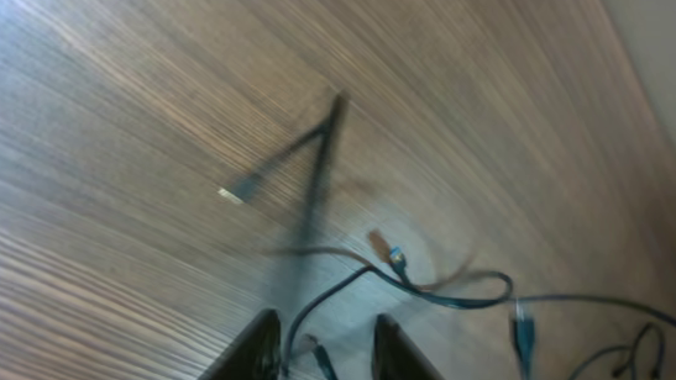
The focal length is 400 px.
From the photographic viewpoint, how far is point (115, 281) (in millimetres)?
295

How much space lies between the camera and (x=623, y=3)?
0.437m

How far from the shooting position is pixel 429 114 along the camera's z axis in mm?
382

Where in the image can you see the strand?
(330, 294)

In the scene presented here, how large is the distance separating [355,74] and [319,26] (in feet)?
0.161

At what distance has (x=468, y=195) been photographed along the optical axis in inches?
16.93

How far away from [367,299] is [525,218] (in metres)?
0.221

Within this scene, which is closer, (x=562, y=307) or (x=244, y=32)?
(x=244, y=32)

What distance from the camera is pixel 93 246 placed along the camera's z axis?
0.282 metres

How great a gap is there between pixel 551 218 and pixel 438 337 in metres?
0.205

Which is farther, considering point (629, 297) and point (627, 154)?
point (629, 297)

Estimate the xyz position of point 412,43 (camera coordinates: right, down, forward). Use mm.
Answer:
(66, -130, 355)

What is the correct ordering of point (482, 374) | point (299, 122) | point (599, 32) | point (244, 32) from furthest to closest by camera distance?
point (482, 374) > point (599, 32) > point (299, 122) > point (244, 32)

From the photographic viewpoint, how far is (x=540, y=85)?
436 millimetres

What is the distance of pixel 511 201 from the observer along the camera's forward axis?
1.513ft

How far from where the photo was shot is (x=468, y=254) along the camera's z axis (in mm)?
452

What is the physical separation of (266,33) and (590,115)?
1.323 feet

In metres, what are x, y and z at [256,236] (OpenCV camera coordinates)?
(-0.068, 0.039, 0.335)
